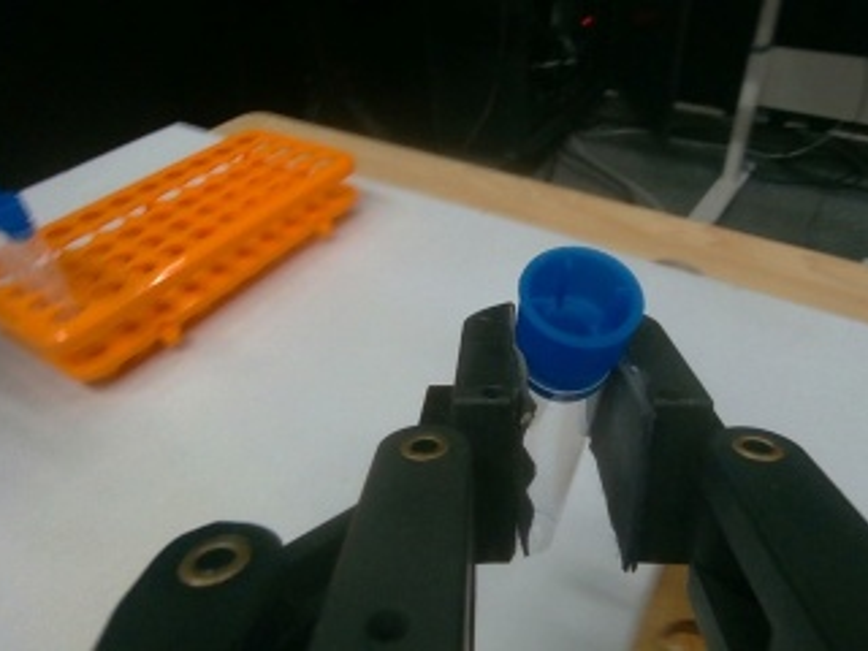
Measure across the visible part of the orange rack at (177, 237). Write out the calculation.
Actual size ≈ 23.4 cm
Opposite edges: (9, 334), (351, 168)
Size in the image = √((351 − 9)² + (334 − 168)²) = 380 px
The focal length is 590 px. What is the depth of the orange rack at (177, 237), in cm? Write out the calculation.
Distance = focal length × actual size / size in the image = 590 × 23.4 / 380 = 36.3 cm
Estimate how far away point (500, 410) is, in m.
0.075
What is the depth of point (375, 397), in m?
0.329
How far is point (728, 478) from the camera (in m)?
0.065
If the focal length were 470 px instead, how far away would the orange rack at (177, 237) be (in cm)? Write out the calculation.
Distance = focal length × actual size / size in the image = 470 × 23.4 / 380 = 28.9 cm
